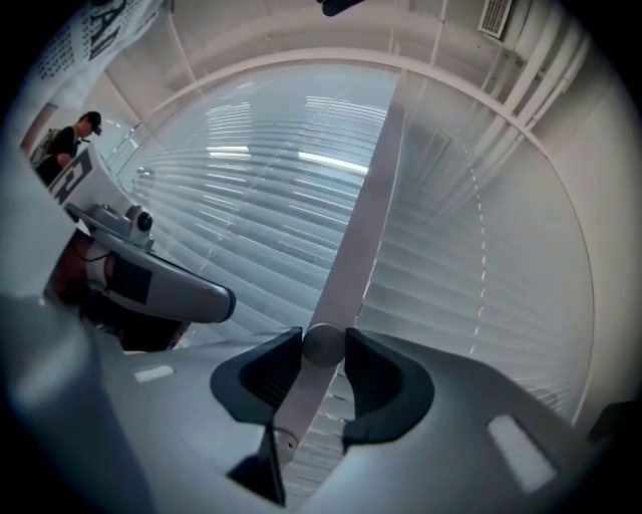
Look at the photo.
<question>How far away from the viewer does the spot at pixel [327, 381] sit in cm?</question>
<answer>9.5 centimeters</answer>
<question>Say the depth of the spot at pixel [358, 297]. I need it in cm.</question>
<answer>11.1 centimeters</answer>
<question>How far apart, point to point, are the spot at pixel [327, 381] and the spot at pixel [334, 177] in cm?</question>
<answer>23.7 centimeters</answer>
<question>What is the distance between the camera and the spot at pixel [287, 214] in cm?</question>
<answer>19.1 centimeters</answer>
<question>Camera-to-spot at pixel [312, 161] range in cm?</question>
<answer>22.1 centimeters</answer>
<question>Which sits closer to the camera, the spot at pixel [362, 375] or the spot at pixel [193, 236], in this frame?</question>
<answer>The spot at pixel [362, 375]</answer>
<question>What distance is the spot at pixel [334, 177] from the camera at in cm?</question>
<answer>20.6 centimeters</answer>
